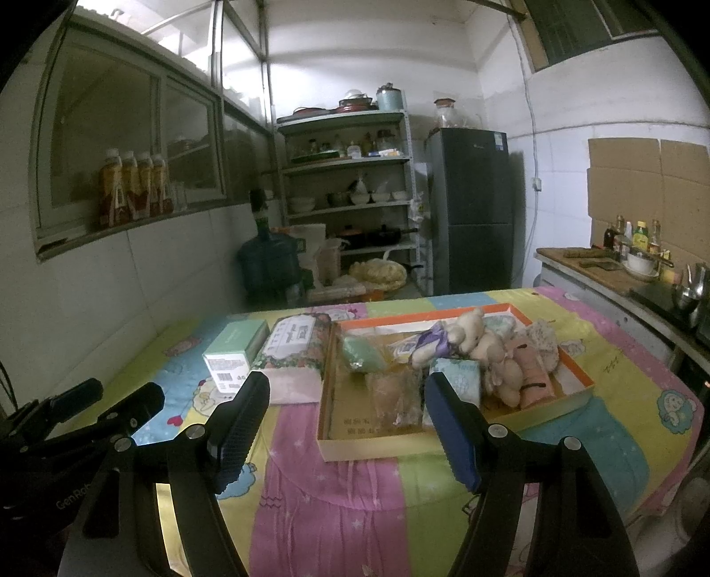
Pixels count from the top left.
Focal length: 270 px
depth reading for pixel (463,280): 2.01 m
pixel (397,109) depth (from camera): 1.65 m
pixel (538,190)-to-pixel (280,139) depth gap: 0.40 m
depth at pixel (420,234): 2.18 m
